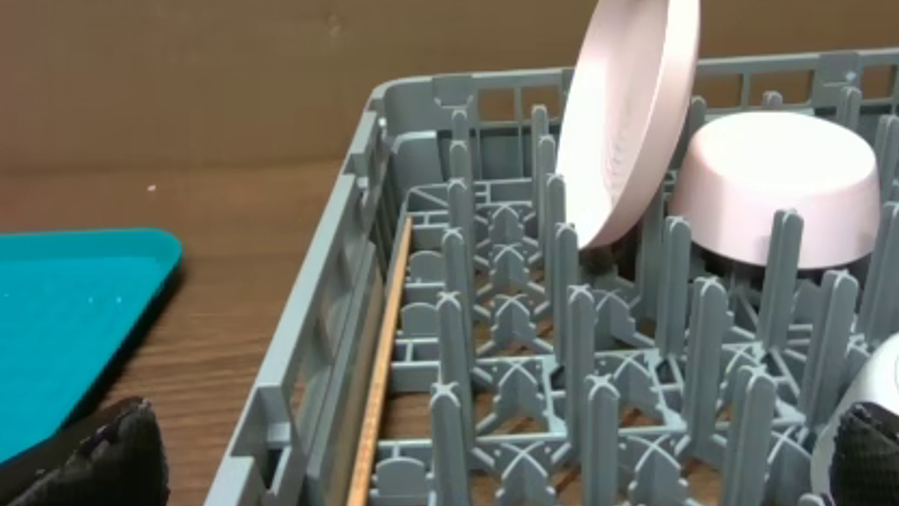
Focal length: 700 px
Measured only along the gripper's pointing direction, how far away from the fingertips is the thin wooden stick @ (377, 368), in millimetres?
205

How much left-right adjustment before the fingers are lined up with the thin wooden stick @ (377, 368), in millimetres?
left by 60

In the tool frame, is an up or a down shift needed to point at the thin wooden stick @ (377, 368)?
down

